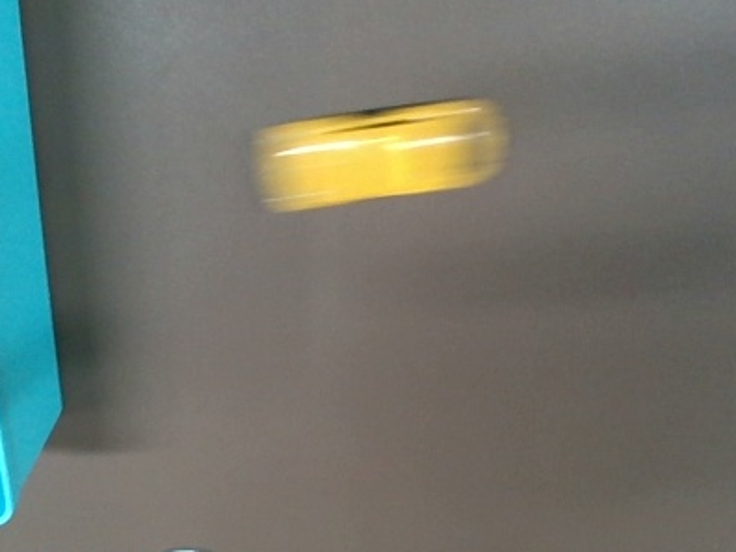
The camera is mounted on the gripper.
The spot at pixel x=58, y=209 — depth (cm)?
41.5cm
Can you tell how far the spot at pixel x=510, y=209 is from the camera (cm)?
42.0cm
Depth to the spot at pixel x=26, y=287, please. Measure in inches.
15.5in
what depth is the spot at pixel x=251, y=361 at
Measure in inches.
17.6in
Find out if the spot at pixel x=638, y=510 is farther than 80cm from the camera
No
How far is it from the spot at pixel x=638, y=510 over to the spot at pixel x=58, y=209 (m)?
0.422m
